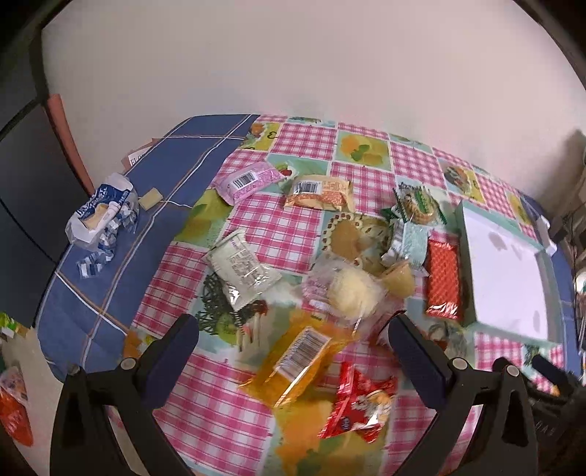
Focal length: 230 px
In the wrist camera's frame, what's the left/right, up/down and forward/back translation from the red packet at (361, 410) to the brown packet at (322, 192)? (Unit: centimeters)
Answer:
Left 1.5 centimeters, up 21.0 centimeters, forward 15.5 centimeters.
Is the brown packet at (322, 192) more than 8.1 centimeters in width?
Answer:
No.
